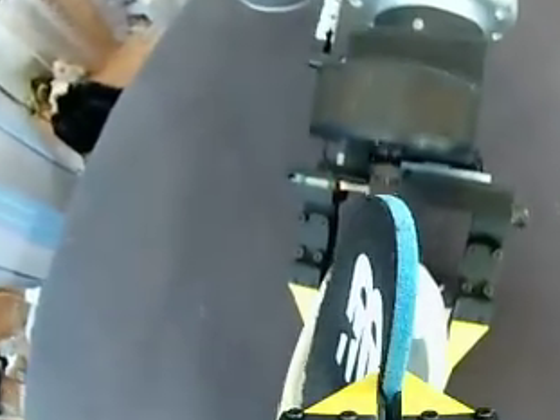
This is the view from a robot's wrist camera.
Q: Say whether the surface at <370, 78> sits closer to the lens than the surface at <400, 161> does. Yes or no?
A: Yes
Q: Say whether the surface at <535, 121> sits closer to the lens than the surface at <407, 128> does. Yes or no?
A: No
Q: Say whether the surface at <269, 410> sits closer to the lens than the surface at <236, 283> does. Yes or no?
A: Yes
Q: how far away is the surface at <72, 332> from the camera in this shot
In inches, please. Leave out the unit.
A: 13.5
